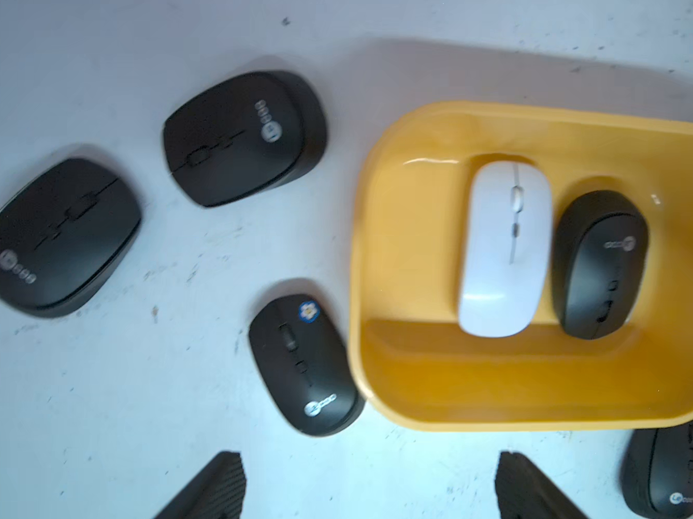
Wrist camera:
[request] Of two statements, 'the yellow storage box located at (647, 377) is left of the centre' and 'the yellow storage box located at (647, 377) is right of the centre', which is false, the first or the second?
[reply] the first
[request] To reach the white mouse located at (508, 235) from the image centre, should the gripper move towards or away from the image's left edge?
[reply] away from
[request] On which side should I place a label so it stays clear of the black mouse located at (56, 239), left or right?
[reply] right
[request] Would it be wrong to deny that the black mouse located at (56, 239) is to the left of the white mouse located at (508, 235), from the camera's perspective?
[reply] yes
